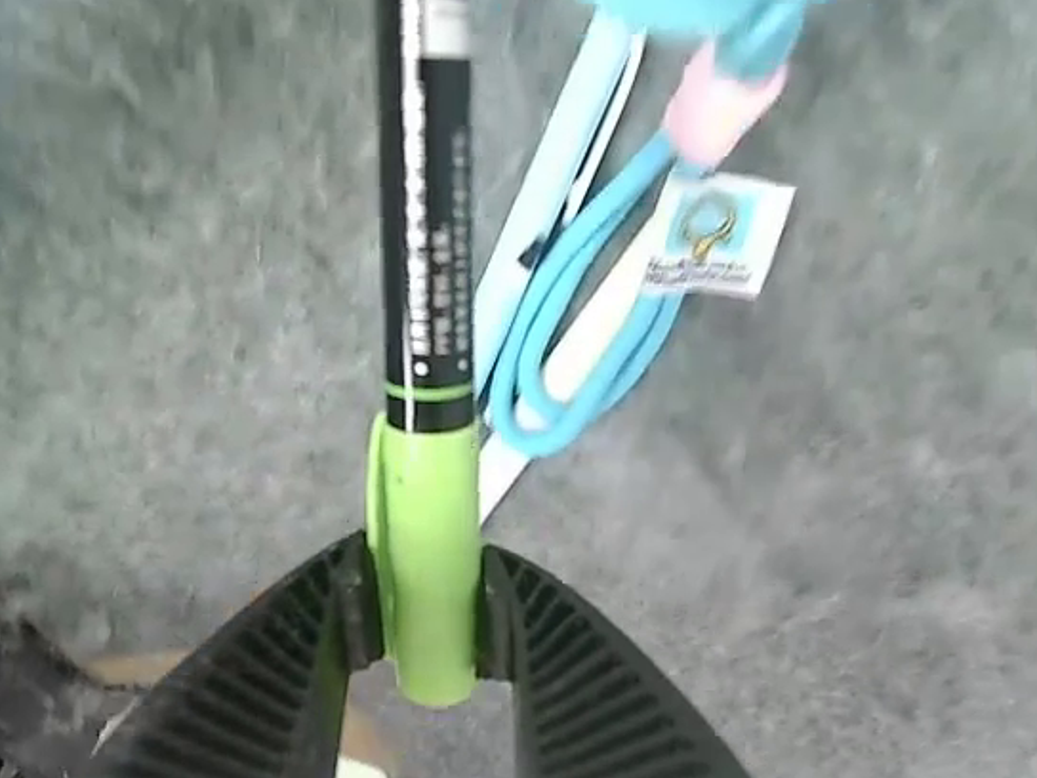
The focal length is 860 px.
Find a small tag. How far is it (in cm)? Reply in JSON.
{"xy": [719, 225], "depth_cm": 20.6}
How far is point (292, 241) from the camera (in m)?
0.208
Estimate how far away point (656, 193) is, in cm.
20.7
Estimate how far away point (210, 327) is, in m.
0.216
